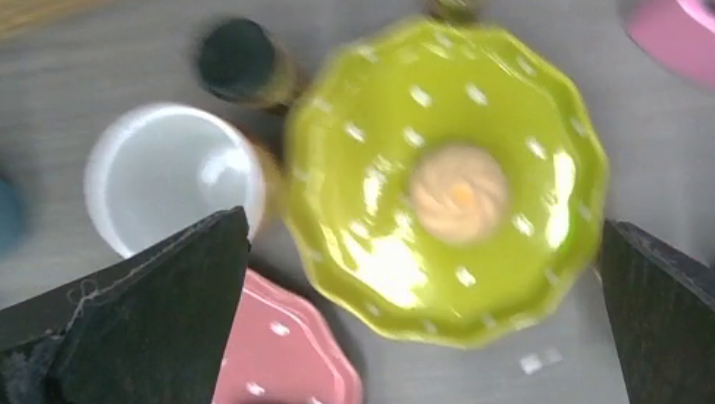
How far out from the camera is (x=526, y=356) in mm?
402

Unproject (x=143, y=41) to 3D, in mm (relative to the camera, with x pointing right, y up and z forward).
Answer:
(-138, 105, 427)

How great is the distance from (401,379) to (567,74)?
8.77 inches

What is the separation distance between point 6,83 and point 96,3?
0.258 feet

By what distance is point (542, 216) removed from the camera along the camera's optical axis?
1.272 ft

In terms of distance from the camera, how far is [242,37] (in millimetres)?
311

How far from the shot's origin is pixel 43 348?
0.080 m

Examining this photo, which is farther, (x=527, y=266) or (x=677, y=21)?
(x=527, y=266)

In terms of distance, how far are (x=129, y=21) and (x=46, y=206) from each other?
5.21 inches

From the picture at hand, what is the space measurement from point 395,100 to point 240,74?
4.62 inches

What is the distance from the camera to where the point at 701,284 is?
97mm

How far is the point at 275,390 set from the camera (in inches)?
16.29

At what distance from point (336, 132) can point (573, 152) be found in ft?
0.486

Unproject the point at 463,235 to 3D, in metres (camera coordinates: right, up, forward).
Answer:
(0.062, -0.019, 0.367)

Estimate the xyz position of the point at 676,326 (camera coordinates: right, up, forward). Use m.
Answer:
(0.053, -0.021, 0.101)

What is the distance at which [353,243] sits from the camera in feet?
1.327

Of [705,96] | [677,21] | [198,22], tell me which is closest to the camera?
[677,21]

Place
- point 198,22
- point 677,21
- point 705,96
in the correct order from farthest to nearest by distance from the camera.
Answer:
point 198,22
point 705,96
point 677,21

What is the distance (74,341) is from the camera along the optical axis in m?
0.086

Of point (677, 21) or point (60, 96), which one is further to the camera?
point (60, 96)

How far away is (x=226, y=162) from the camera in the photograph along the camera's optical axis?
15.24 inches

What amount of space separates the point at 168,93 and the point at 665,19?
0.312 meters

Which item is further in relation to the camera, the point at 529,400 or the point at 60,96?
the point at 60,96
